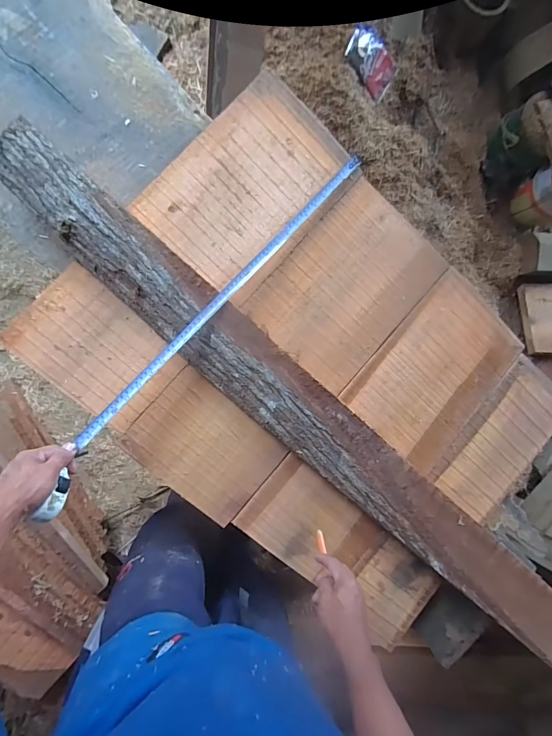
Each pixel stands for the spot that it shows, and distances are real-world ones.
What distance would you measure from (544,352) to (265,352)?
1.019 m

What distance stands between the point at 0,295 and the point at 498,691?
7.117 feet

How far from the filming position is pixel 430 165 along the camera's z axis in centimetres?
107.0

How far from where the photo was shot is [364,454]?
25.96 inches

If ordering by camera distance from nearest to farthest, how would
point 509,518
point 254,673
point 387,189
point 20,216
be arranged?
point 254,673 → point 20,216 → point 509,518 → point 387,189

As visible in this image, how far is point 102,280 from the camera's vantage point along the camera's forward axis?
595 mm

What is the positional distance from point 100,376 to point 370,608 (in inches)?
25.93

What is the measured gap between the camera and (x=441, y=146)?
3.570ft

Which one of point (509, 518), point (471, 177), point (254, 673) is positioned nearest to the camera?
point (254, 673)

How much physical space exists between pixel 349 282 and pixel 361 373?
171 millimetres

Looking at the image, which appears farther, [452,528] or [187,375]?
[452,528]

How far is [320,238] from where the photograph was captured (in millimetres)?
667

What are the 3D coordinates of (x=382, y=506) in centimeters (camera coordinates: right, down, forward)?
(19.6, 25.4, 67.3)

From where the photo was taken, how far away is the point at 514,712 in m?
1.400

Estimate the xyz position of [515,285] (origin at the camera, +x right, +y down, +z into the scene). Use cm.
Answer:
(79.7, -27.5, 121.8)

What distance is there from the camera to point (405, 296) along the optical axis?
0.695m

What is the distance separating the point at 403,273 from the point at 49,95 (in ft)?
2.235

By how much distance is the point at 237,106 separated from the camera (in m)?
0.628

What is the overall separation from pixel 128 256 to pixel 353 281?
39.0cm

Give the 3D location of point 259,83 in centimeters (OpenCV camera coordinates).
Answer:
(-2.9, -49.3, 63.3)

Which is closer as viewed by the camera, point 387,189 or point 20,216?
point 20,216

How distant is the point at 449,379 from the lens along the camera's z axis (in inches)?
28.49

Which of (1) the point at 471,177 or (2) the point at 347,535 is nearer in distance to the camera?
(2) the point at 347,535
